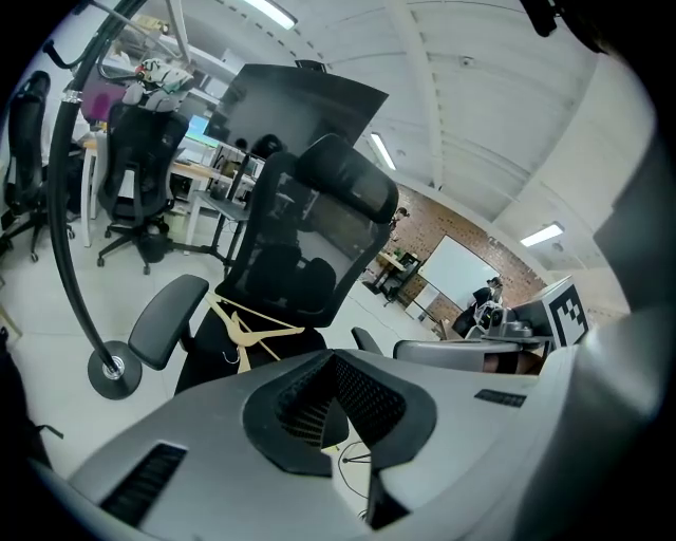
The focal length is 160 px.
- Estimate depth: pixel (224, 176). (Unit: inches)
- 69 in
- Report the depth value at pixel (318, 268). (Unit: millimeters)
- 571 mm
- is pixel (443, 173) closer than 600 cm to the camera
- yes
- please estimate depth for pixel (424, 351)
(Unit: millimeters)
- 95 mm
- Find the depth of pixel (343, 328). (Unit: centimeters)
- 167 cm
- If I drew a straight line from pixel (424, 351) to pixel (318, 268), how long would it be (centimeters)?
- 49 cm
